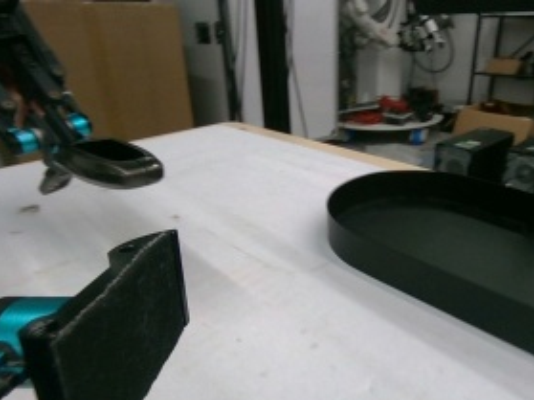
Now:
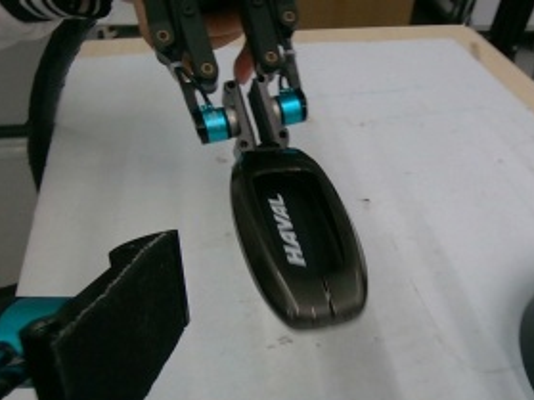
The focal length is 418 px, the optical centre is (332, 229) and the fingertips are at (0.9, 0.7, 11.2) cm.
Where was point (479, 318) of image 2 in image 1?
[295, 246]
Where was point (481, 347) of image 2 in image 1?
[303, 259]
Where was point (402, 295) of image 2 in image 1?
[227, 254]
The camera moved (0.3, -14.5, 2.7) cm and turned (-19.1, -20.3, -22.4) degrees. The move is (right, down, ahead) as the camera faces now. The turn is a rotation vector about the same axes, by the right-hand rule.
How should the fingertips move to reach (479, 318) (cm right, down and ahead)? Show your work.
Same point in image 1: (295, 246)
Lens distortion: small
Corrected for the turn = (295, 246) rotated by (19.1, 20.3, 22.4) degrees = (470, 117)
Parallax in y = 117 - 318 = -201 px
Pixels from centre = 117 - 229 = -112 px
Depth = (focal length * move down - pixels from centre * move ahead) / parallax = (418 * (-14.5) - (-112) * 2.7) / (-201) = (-6061 - (-302.4)) / (-201) = -5758.6 / (-201) = 28.6 cm
Right of the camera = (x - centre x) * depth / focal length = (479 - 332) * 28.6 / 418 = 10.1 cm
Down from the camera = (y - centre y) * depth / focal length = (318 - 229) * 28.6 / 418 = 6.1 cm
From the fingertips = (right, down, depth) - fingertips = (10.1, 6.1, 28.6) - (0.9, 0.7, 11.2) = (9.2, 5.4, 17.4) cm
Between the fingers? no
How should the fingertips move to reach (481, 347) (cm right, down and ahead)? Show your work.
Same point in image 1: (303, 259)
Lens distortion: small
Corrected for the turn = (303, 259) rotated by (19.1, 20.3, 22.4) degrees = (472, 134)
Parallax in y = 134 - 347 = -213 px
Pixels from centre = 134 - 229 = -95 px
Depth = (focal length * move down - pixels from centre * move ahead) / parallax = (418 * (-14.5) - (-95) * 2.7) / (-213) = (-6061 - (-256.5)) / (-213) = -5804.5 / (-213) = 27.3 cm
Right of the camera = (x - centre x) * depth / focal length = (481 - 332) * 27.3 / 418 = 9.7 cm
Down from the camera = (y - centre y) * depth / focal length = (347 - 229) * 27.3 / 418 = 7.7 cm
From the fingertips = (right, down, depth) - fingertips = (9.7, 7.7, 27.3) - (0.9, 0.7, 11.2) = (8.8, 7.0, 16.1) cm
Between the fingers? no
